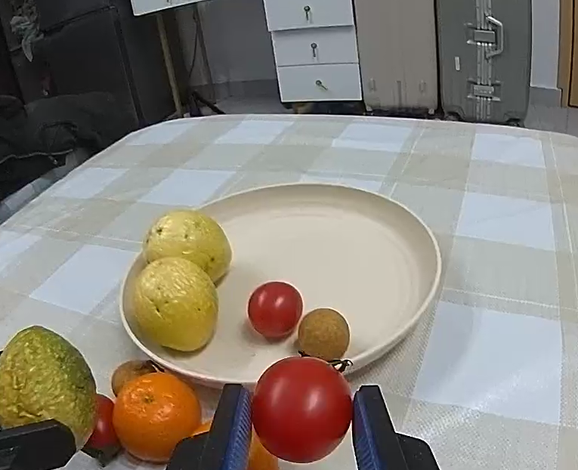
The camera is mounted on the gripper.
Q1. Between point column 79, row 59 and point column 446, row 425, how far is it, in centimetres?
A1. approx 251 cm

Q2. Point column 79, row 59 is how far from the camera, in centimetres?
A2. Close to 216 cm.

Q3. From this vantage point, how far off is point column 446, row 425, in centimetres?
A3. It's about 21 cm away.

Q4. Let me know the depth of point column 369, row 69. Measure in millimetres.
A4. The depth is 1811 mm.

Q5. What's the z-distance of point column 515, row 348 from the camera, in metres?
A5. 0.24 m from the camera.

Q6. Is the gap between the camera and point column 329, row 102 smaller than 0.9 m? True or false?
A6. False

